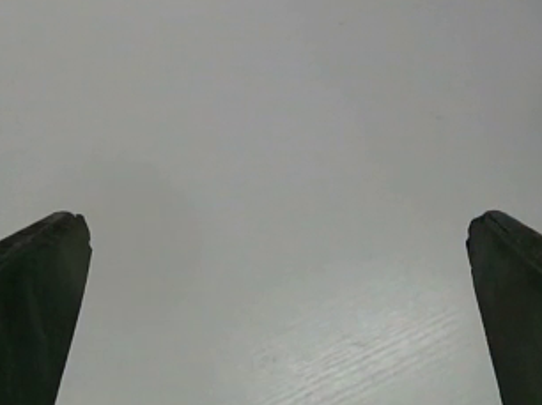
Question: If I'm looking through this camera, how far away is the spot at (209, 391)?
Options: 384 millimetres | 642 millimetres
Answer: 384 millimetres

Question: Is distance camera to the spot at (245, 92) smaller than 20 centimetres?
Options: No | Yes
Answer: No

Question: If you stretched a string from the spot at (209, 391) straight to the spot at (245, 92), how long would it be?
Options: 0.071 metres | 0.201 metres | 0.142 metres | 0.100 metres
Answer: 0.201 metres

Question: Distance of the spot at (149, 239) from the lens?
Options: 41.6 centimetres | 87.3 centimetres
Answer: 41.6 centimetres

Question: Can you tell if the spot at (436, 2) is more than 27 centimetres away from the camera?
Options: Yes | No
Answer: Yes

